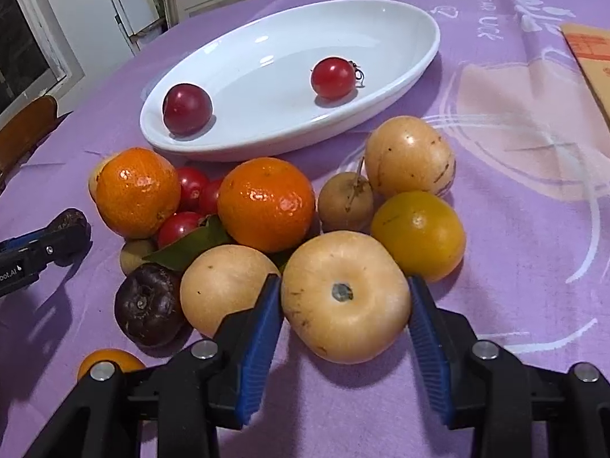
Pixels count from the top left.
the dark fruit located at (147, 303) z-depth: 13.9 cm
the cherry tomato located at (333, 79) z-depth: 22.8 cm
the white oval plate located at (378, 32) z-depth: 30.6 cm
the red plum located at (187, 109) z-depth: 23.3 cm
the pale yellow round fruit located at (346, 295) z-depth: 11.0 cm
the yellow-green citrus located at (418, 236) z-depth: 12.5 cm
